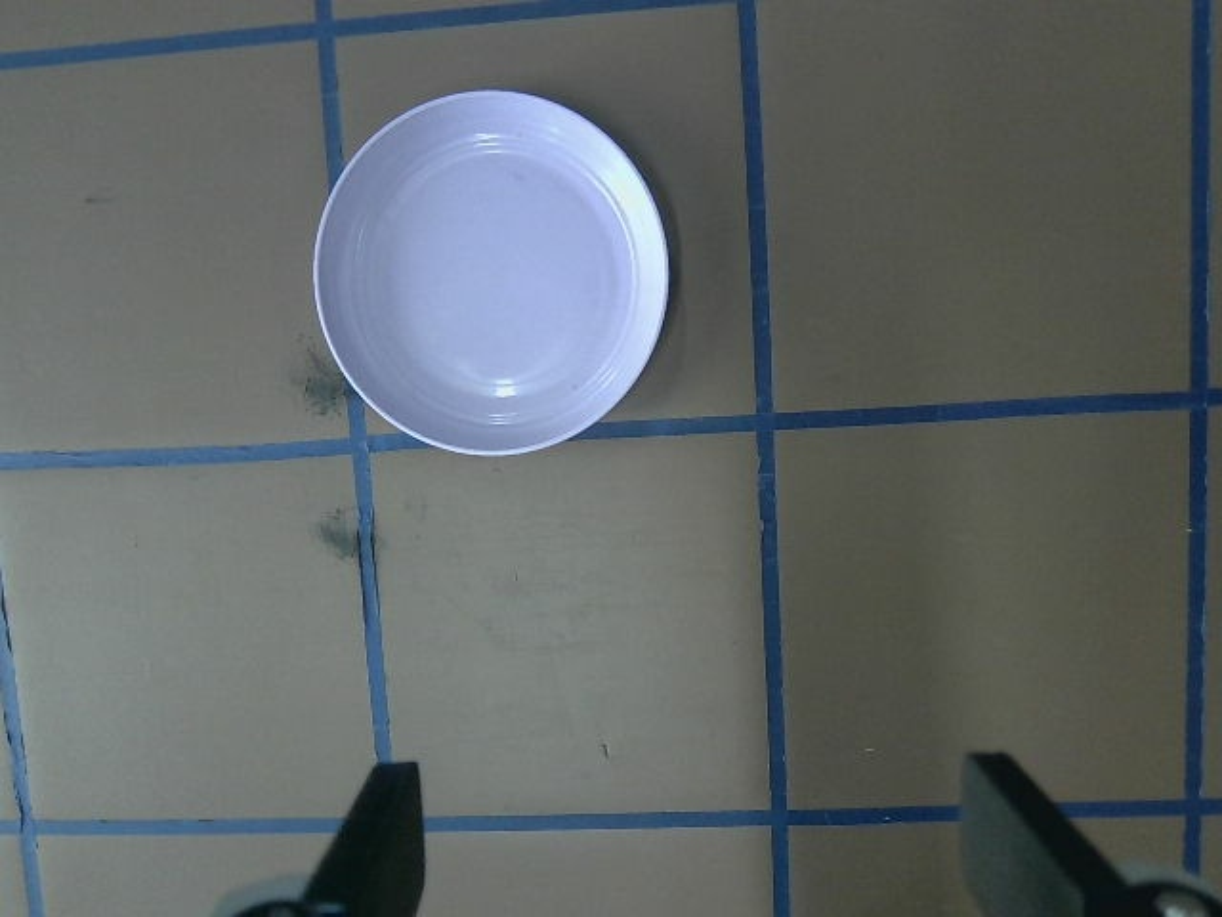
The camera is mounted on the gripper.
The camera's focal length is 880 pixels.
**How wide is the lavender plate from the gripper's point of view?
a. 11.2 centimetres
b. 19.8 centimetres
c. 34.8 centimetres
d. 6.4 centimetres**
b. 19.8 centimetres

